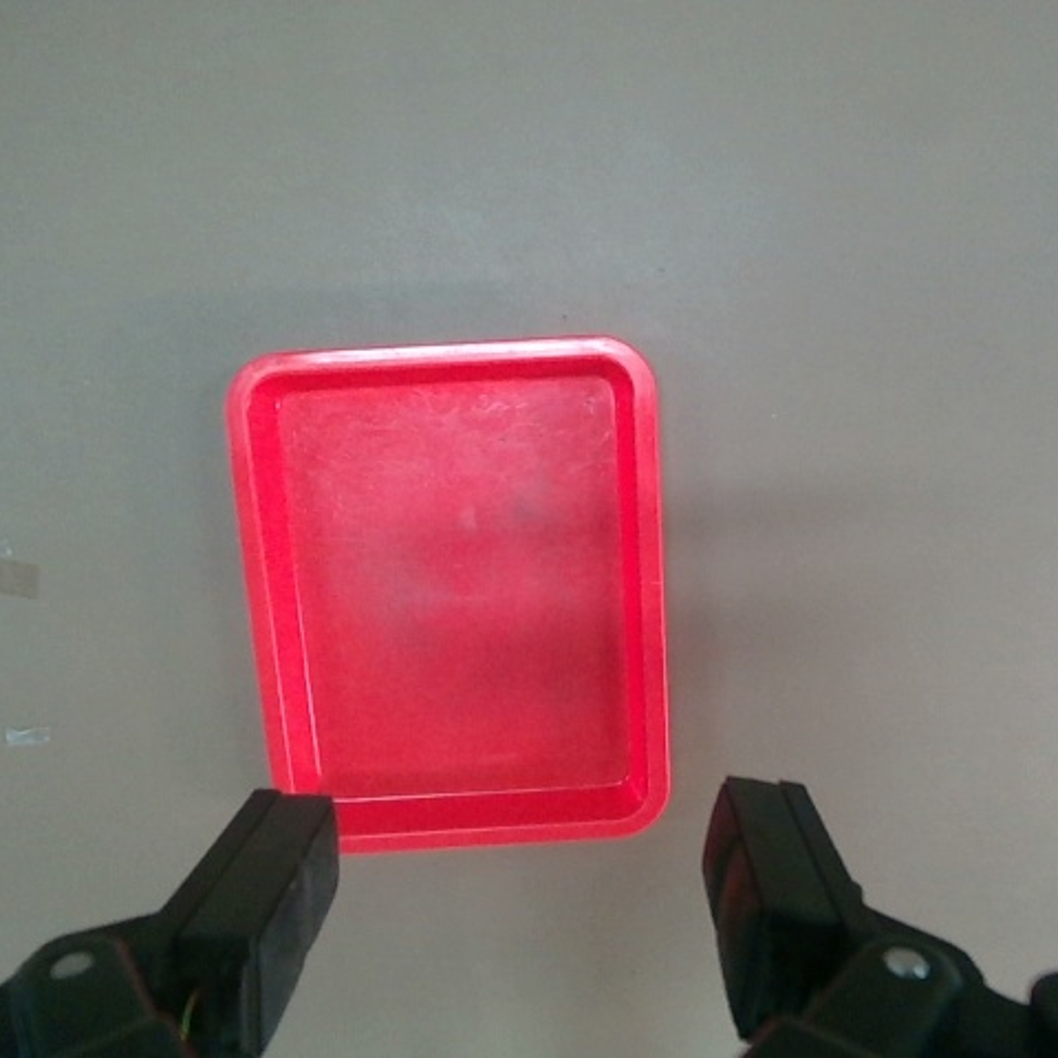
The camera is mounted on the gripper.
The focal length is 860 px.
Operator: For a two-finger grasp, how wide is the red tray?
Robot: Roughly 264 mm.
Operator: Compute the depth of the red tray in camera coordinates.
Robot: Roughly 563 mm.
